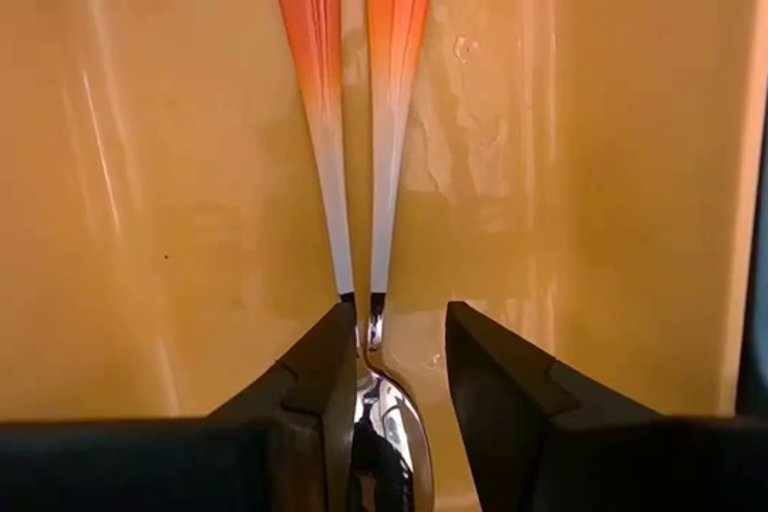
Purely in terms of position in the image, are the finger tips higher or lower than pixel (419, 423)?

higher

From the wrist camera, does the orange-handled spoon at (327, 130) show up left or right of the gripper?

left

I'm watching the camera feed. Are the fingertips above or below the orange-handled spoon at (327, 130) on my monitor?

below

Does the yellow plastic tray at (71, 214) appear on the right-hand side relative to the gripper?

no

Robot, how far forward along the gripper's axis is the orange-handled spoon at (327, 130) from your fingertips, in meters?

0.02

